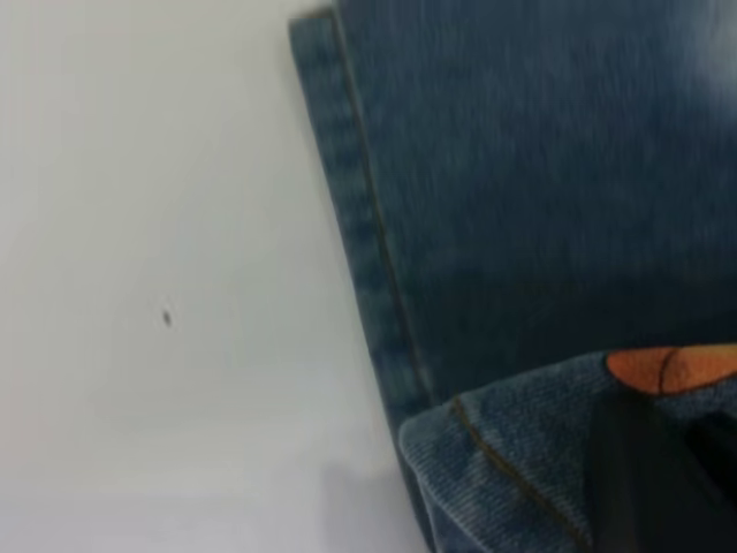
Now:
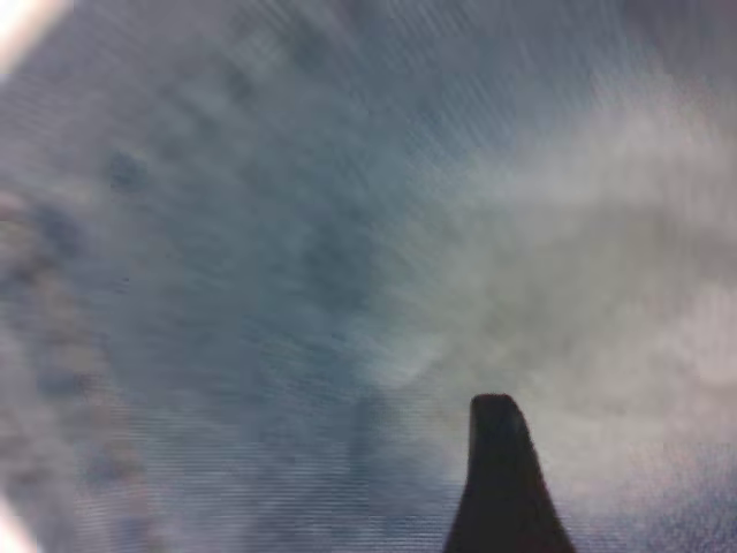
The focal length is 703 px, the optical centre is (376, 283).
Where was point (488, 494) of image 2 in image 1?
on the gripper
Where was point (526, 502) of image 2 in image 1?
on the gripper
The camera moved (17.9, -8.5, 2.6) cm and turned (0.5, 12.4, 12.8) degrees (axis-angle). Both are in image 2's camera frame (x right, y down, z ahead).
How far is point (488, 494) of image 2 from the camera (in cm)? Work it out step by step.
Match in image 1: it moves with the camera, so can't triangulate
Estimated depth ≈ 9.3 cm
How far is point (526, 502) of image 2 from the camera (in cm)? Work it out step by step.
Match in image 1: it moves with the camera, so can't triangulate
Estimated depth ≈ 9.1 cm
